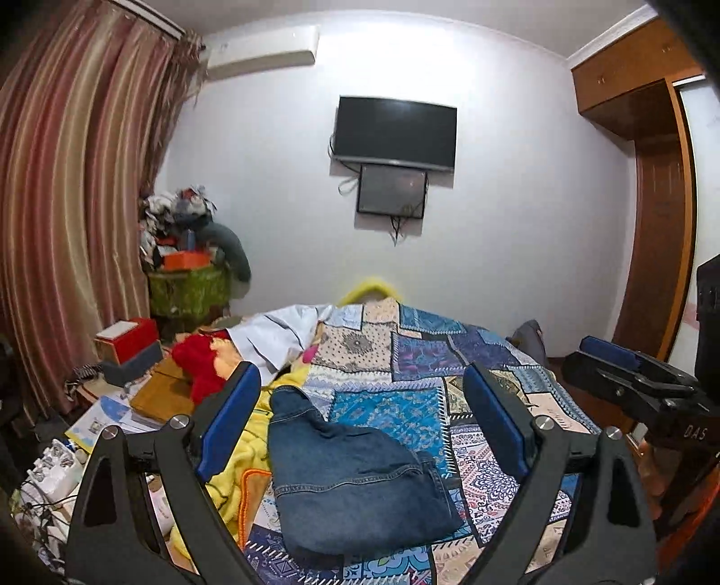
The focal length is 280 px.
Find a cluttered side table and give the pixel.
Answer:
(113, 396)

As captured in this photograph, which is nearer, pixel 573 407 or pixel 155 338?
pixel 573 407

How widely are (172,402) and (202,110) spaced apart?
2.076 meters

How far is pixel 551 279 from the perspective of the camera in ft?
5.497

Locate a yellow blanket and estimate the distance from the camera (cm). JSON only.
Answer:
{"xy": [239, 477], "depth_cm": 32.4}

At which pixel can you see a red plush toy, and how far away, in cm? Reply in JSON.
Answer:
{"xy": [203, 365], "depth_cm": 59.4}

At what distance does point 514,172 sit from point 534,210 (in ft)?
0.976

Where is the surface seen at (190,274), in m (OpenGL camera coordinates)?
(-0.974, 0.091, -1.363)

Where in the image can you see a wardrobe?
(648, 225)

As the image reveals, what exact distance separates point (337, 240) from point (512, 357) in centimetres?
126.0

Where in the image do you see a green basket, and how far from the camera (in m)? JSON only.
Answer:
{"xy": [189, 288], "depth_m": 1.384}

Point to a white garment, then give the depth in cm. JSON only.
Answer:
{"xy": [275, 333], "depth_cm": 84.3}

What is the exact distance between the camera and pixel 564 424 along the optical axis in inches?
17.67

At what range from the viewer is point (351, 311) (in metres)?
1.035

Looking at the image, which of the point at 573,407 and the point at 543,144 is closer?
the point at 573,407

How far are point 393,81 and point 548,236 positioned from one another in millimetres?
1510

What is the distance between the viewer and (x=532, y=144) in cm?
145.9

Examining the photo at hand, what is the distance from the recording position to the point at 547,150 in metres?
1.454

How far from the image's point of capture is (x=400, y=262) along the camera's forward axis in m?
1.744

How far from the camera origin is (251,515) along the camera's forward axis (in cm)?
28.9

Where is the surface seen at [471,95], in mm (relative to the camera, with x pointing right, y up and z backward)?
(751, 1316, -1417)

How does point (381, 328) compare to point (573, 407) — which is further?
point (381, 328)

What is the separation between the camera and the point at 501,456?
0.074 m
